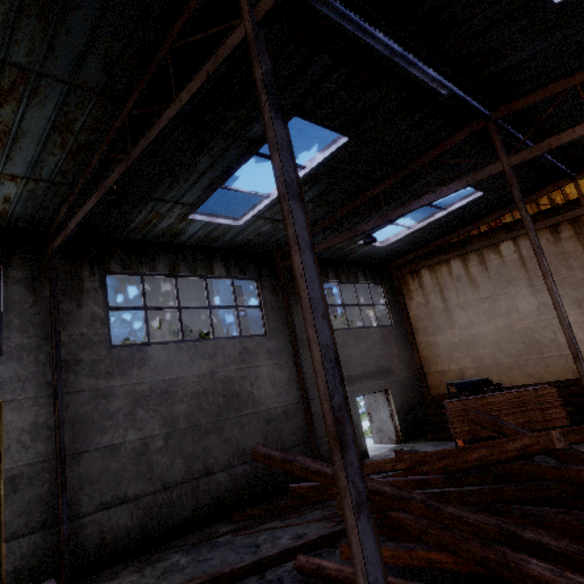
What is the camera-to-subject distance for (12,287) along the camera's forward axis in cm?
912

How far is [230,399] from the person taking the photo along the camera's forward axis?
12.7m

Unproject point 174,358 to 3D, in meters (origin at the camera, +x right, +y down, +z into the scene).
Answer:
(-3.36, 1.85, 11.70)

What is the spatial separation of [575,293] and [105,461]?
16720mm

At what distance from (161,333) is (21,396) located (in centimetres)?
3044

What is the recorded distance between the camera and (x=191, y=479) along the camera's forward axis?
1118cm

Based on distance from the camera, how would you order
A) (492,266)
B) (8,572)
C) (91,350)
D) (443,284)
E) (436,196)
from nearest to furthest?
(8,572)
(91,350)
(436,196)
(492,266)
(443,284)

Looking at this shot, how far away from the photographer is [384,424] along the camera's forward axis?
740 inches

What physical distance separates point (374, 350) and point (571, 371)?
693 cm

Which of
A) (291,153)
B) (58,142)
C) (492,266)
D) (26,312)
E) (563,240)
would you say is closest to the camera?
(291,153)

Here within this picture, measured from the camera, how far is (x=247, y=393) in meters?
13.2

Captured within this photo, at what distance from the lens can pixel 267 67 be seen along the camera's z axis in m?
4.53

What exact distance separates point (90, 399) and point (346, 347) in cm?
1029

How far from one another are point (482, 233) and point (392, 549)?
49.4 ft

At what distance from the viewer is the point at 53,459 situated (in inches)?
352

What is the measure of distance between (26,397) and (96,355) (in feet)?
5.85

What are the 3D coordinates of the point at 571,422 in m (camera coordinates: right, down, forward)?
(8.78, 4.10, 14.81)

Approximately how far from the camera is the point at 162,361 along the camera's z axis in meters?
11.4

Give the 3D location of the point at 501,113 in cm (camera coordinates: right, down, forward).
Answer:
(498, -433, 1050)

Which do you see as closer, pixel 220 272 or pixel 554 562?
pixel 554 562

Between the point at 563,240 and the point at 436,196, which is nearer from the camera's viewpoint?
the point at 436,196

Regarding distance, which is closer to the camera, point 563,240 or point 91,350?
point 91,350

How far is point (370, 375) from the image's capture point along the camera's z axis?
18.0 metres
